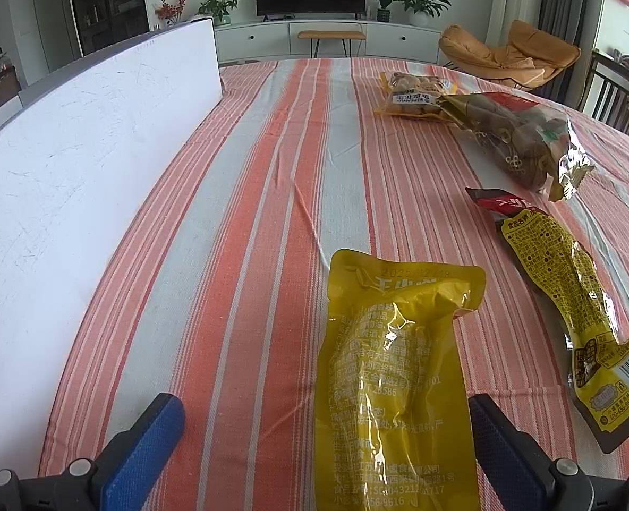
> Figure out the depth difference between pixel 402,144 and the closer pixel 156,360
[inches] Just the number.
4.6
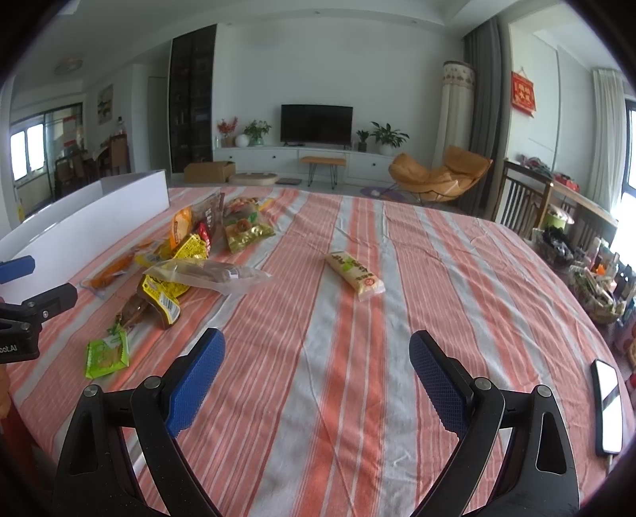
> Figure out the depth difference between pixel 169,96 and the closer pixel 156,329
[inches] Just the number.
86.8
